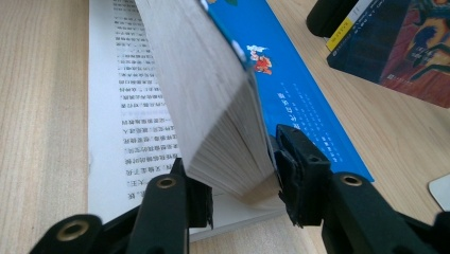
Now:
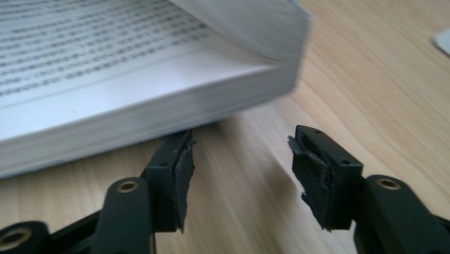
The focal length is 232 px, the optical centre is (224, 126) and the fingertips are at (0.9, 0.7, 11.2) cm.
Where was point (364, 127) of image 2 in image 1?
out of view
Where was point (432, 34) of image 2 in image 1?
[427, 180]
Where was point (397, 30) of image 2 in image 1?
[401, 169]
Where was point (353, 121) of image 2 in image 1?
out of view
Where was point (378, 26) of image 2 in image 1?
[388, 162]
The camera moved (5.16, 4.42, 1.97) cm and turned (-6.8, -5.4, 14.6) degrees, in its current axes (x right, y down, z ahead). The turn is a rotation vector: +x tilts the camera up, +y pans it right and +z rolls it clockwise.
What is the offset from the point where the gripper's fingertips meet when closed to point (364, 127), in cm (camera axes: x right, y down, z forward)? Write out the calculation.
Same point in image 1: out of view, so can't triangulate
Depth: about 12.8 cm
Right of the camera = (x - centre x) * depth / focal length = (364 - 224) * 12.8 / 232 = 7.7 cm
Down from the camera = (y - centre y) * depth / focal length = (127 - 126) * 12.8 / 232 = 0.1 cm
Offset = (right, down, depth) - fingertips = (7.7, 0.1, 12.8) - (0.9, 0.7, 11.2) = (6.8, -0.6, 1.6) cm
Between the fingers? no
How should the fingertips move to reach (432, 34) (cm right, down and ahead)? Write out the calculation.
Same point in image 1: (427, 180)
Lens distortion: small
Without the rotation = (427, 180) rotated by (6.8, 5.4, -14.6) degrees = (472, 96)
Disparity in y = 96 - 34 = 62 px
Pixels from centre = 96 - 126 = -30 px
Depth = (focal length * move down - pixels from centre * move ahead) / disparity = (232 * 4.42 - (-30) * 1.97) / 62 = (1025.44 - (-59.1)) / 62 = 1084.54 / 62 = 17.5 cm
Right of the camera: about 15.8 cm
Down from the camera: about -7.1 cm
Offset = (right, down, depth) - fingertips = (15.8, -7.1, 17.5) - (0.9, 0.7, 11.2) = (14.9, -7.8, 6.3) cm
Between the fingers? no
